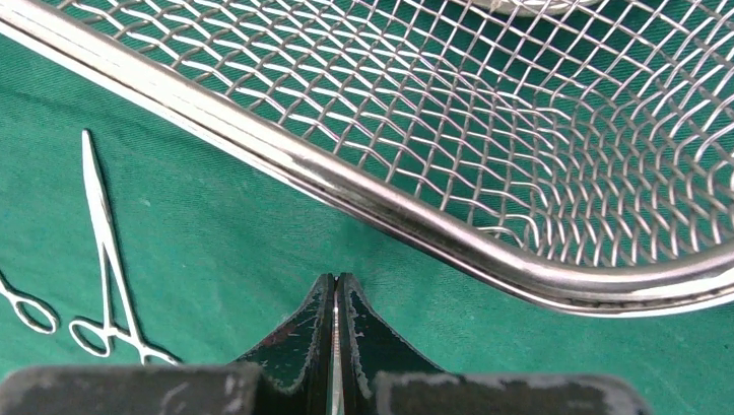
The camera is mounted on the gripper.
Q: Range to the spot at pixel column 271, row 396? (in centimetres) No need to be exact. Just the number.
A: 4
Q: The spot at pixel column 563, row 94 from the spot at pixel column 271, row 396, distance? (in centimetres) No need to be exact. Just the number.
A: 10
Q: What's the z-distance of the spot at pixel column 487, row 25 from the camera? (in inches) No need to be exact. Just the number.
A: 4
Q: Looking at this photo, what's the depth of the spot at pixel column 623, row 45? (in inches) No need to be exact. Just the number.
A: 4
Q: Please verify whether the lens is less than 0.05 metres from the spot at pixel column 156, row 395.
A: Yes
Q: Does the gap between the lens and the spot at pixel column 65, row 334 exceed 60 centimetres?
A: No
